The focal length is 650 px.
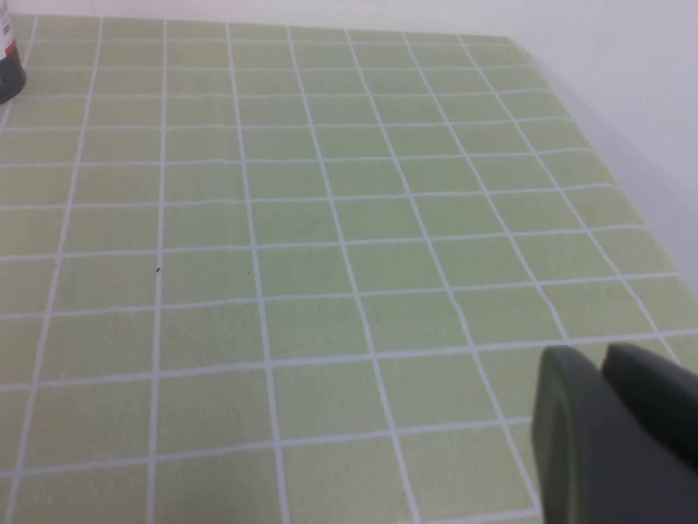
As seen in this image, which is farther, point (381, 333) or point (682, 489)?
point (381, 333)

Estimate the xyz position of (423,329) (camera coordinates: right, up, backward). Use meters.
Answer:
(0.041, -0.029, -0.319)

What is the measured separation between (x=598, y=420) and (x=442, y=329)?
0.233m

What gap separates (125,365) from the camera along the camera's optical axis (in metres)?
0.286

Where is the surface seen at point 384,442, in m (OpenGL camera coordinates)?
(0.018, -0.071, -0.270)

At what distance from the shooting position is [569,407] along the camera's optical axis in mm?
101

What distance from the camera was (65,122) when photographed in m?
0.420

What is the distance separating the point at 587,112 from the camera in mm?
620

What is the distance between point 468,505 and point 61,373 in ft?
0.576

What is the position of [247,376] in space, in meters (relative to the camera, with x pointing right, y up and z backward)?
(-0.041, -0.047, -0.288)

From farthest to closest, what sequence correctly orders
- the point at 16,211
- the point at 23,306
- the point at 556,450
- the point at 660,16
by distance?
1. the point at 660,16
2. the point at 16,211
3. the point at 23,306
4. the point at 556,450

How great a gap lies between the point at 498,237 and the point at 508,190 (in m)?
0.051

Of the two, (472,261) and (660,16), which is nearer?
(472,261)

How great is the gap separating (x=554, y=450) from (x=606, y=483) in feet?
0.131

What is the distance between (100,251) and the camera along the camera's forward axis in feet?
1.104

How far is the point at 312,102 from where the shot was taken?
1.548 feet

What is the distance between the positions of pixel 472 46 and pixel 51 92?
0.342 metres

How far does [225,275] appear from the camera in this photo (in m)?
0.332

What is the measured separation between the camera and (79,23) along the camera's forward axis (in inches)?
20.47

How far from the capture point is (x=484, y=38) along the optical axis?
58.5 cm

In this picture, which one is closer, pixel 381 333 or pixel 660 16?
pixel 381 333

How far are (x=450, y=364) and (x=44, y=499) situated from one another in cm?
17.6

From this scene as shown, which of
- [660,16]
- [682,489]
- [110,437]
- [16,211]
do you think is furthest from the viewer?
[660,16]
